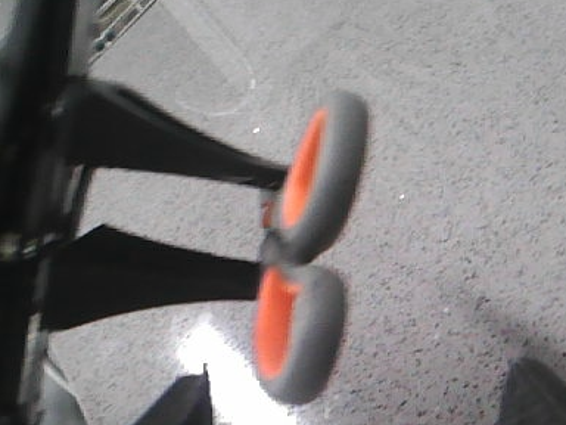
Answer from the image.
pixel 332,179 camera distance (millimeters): 167
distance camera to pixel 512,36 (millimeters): 525
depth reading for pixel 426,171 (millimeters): 485
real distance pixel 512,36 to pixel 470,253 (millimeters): 198
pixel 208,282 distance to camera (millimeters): 245
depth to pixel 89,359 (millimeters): 581
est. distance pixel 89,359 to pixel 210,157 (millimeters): 393
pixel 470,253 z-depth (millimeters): 417
